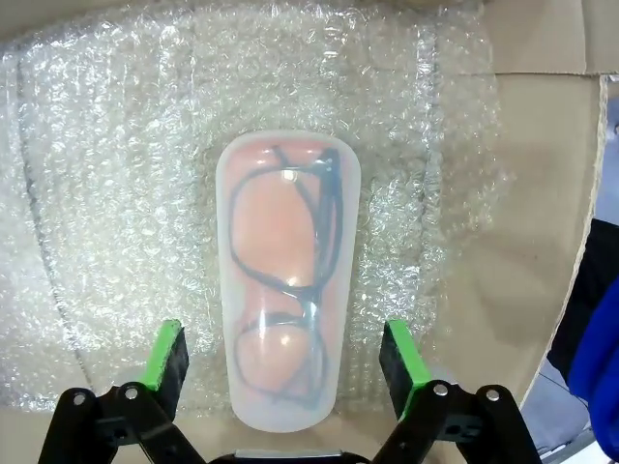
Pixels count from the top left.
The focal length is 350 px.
Along the camera's viewing axis, the bubble wrap at (x=107, y=193) is 0.146 metres out.
The distance between the lens and the pink case at (x=288, y=291) is 0.156 metres.
A string stretched from the surface at (x=183, y=411) to the pink case at (x=288, y=291) would measure 0.119 metres.
The depth of the surface at (x=183, y=411) is 0.195 metres.
In this image, the depth of the surface at (x=146, y=173) is roughly 0.146 metres.
The depth at the surface at (x=92, y=341) is 0.170 metres.
Along the camera's viewing axis, the surface at (x=346, y=40) is 0.139 metres out.
The actual distance between the bubble wrap at (x=107, y=193) and the surface at (x=395, y=34) is close to 0.155 metres.
